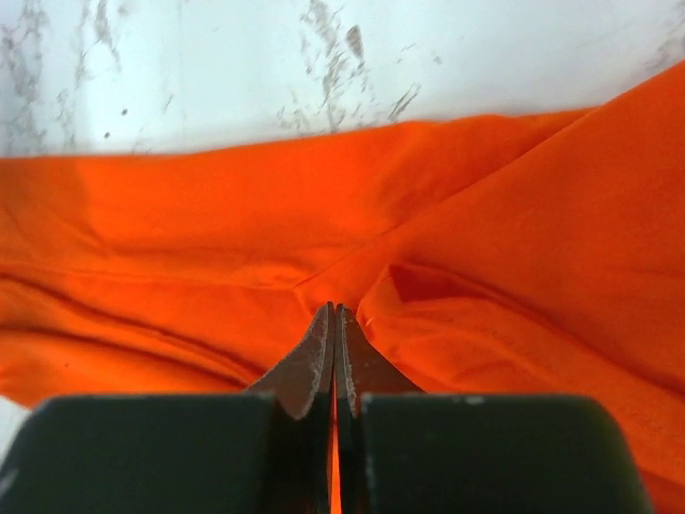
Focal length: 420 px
The spot at (509, 372) is it farther from camera than the spot at (628, 216)?
A: Yes B: No

A: Yes

The spot at (473, 360) is it farther from camera than the spot at (24, 219)?
A: No B: Yes

A: No

The spot at (594, 151) is it farther from camera than the spot at (266, 387)?
A: Yes B: No

A: Yes

Less than 9.5 cm between the lens and the spot at (286, 298)?
A: No B: Yes

A: No

